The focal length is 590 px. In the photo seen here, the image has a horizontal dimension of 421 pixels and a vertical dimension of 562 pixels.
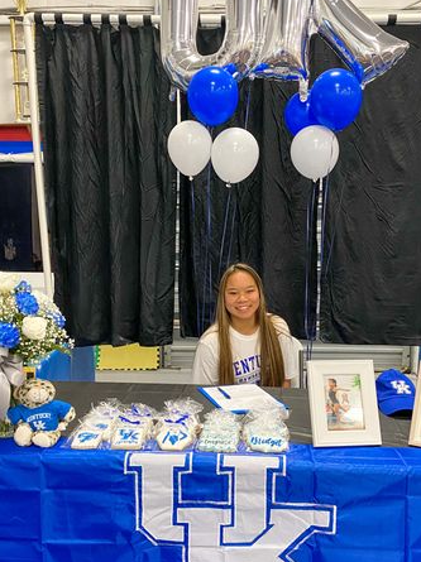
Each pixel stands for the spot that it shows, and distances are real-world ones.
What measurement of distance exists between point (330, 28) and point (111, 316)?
1.91 metres

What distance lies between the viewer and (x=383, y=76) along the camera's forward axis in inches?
126

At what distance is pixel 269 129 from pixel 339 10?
3.44 feet

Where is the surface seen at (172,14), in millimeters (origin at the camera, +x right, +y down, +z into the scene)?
(-144, -1018, 2341)

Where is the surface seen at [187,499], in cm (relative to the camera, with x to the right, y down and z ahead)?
(-6, 57, 152)

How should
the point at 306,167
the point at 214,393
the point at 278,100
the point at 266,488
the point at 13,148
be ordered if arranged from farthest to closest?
1. the point at 13,148
2. the point at 278,100
3. the point at 306,167
4. the point at 214,393
5. the point at 266,488

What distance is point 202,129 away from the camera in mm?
2448

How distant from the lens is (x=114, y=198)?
3315 mm

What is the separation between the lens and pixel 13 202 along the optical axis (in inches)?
170

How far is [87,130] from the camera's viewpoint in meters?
3.33

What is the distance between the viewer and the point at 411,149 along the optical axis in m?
3.23

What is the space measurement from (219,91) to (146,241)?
1.28 m

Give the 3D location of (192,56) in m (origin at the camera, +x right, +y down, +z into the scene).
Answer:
(-0.07, -0.88, 2.37)

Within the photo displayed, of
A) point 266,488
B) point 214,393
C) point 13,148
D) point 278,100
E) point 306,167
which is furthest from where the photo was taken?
point 13,148

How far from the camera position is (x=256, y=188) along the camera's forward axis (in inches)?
132

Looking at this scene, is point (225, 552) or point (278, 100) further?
point (278, 100)

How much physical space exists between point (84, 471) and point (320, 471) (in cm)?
61

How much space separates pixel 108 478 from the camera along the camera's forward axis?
1531 millimetres

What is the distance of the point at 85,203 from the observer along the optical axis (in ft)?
11.0

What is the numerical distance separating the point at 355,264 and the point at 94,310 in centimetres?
152

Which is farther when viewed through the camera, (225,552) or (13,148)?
(13,148)

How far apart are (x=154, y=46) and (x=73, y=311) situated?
1516 mm

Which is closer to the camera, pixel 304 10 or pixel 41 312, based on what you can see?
pixel 41 312
